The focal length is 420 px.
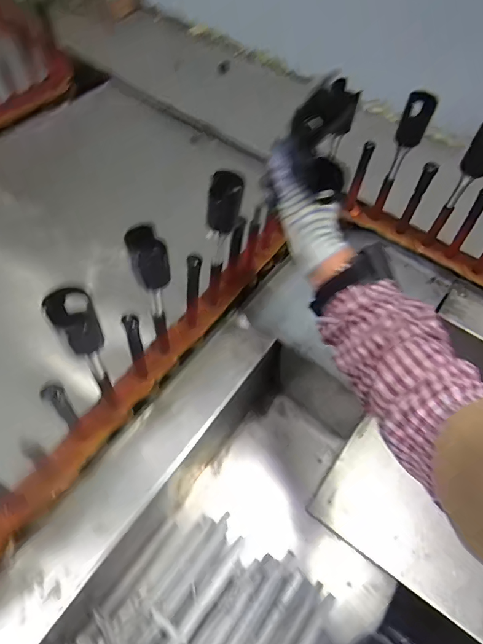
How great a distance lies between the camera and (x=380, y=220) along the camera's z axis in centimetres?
75.7

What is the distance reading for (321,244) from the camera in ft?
1.480

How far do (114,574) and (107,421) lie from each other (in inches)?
10.27

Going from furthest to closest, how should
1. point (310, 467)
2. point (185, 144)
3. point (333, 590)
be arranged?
1. point (185, 144)
2. point (310, 467)
3. point (333, 590)

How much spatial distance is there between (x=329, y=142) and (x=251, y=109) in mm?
463

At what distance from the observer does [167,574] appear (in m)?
0.558

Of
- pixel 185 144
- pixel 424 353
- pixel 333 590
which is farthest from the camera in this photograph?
pixel 185 144

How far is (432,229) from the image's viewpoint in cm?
71.2

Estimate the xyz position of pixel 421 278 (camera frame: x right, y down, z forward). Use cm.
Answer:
(31.1, -7.5, 71.9)

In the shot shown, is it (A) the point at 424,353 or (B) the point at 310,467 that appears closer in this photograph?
(A) the point at 424,353

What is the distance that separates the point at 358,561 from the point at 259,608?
0.192 m

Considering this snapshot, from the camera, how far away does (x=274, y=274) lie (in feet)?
2.339

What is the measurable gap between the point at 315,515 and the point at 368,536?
0.089 meters

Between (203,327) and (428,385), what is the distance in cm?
34.4

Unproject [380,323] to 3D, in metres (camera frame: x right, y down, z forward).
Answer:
(0.135, 0.001, 0.404)

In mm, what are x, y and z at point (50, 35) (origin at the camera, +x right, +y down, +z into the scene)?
(-401, -599, 871)

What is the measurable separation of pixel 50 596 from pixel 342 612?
41.8cm

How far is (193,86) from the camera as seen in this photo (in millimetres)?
1095

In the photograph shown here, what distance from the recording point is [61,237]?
28.48 inches

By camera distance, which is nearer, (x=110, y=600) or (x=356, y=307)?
(x=356, y=307)

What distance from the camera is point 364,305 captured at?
41.1cm

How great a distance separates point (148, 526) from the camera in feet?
2.165

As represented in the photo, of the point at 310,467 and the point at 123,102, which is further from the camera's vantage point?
the point at 123,102
